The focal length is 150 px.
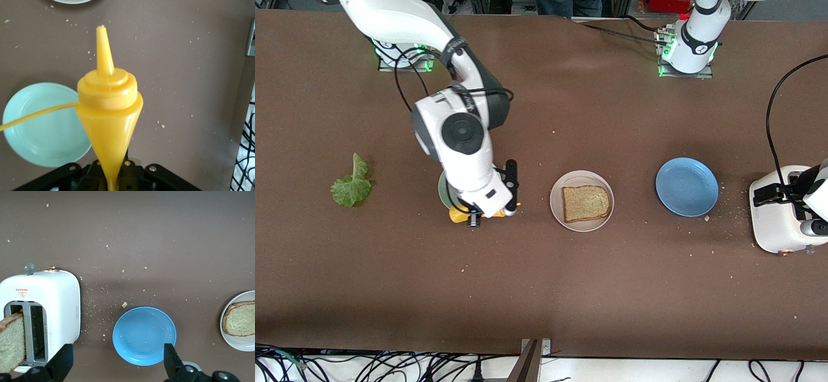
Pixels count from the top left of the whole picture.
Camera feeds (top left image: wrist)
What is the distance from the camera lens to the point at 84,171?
116 millimetres

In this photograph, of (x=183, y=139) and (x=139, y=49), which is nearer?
(x=139, y=49)

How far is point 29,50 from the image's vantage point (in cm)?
32.6

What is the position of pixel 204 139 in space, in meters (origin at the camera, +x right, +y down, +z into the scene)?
(0.203, 0.117, 0.410)

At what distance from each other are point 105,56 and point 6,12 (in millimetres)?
341

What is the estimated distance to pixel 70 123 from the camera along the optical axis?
1.188 ft

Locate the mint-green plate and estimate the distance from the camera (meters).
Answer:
(44, 124), 0.359 meters

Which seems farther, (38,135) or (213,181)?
(213,181)

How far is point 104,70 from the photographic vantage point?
0.317 feet

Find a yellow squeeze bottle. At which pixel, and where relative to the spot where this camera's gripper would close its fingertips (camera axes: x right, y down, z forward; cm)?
[107,120], offset (-0.1, -4.6, -7.5)

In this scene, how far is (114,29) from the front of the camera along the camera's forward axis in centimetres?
33.3

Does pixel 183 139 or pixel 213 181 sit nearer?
pixel 183 139

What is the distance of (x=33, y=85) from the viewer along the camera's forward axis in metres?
0.317

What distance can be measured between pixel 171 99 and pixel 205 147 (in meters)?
0.172

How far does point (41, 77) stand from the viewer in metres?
0.339

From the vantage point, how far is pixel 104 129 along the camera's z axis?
9.2 centimetres

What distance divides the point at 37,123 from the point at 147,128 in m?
0.263

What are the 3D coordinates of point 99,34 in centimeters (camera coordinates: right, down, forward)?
(-4.7, -10.2, 25.5)

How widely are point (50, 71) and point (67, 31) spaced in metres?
0.095
